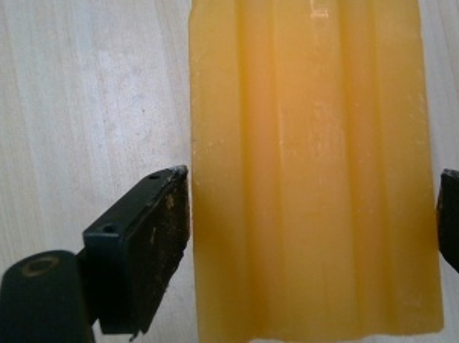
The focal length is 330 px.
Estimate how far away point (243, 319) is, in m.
0.079
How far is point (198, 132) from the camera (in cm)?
8.1
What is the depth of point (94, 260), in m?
0.063
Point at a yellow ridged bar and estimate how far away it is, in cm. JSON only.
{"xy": [315, 131], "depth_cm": 8.0}
